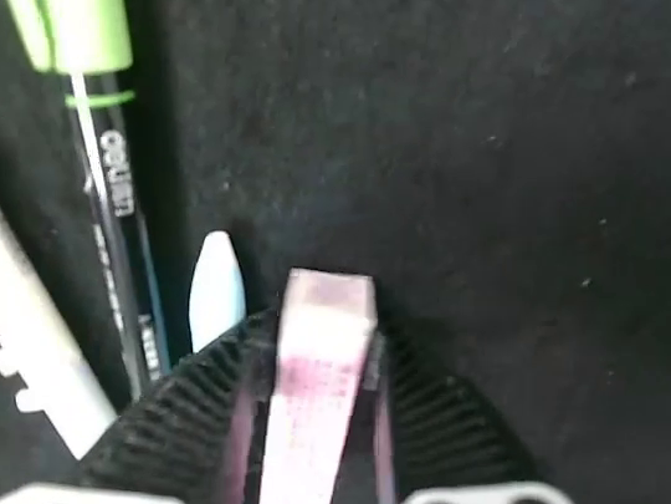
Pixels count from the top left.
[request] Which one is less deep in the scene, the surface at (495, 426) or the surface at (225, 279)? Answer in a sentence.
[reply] The surface at (495, 426) is the nearer one.
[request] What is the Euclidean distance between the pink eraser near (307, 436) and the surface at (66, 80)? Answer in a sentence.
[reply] I'd say 8.7 cm.
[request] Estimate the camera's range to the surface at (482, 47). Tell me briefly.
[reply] About 9.5 cm from the camera.
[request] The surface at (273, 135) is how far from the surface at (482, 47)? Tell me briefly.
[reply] About 4.0 cm, straight-line.
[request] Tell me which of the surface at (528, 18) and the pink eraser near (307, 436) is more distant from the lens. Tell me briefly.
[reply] Looks like the pink eraser near (307, 436).
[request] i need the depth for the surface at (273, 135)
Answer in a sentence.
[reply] It's 10.6 cm away.
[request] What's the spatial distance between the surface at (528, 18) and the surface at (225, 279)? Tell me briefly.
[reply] 7.4 cm
